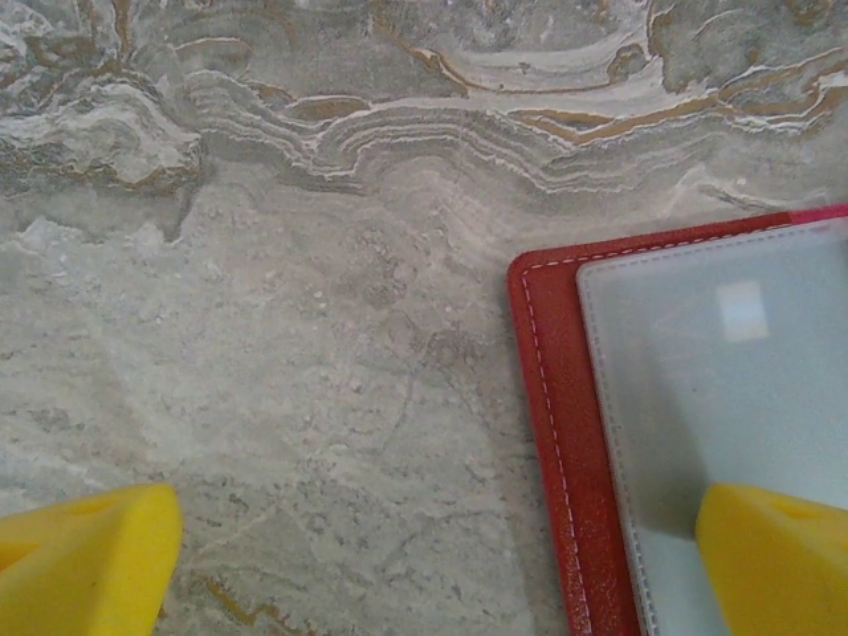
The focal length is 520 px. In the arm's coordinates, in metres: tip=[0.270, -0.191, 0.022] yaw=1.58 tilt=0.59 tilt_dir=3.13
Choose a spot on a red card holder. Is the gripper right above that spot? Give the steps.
Red card holder: at (543, 277)
Spot straight below the gripper: (437, 504)
Gap right in the image ~ 0.021 m
Gap up in the image ~ 0.045 m
Image right, in the arm's axes = (cos(yaw), sin(yaw)) = (cos(1.58), sin(1.58)) = (-0.009, 1.000)
Image up, in the arm's axes = (-sin(yaw), cos(yaw)) = (-1.000, -0.009)
Move = gap right * image right + gap up * image up = 0.021 * (-0.009, 1.000) + 0.045 * (-1.000, -0.009) = (-0.045, 0.021) m
New position = tip + move = (0.270, -0.191) + (-0.045, 0.021) = (0.225, -0.170) m
Length of the move = sqrt((-0.045)**2 + 0.021**2) = 0.050 m
Lined up (within 0.02 m)? 0.050 >= 0.02, so no
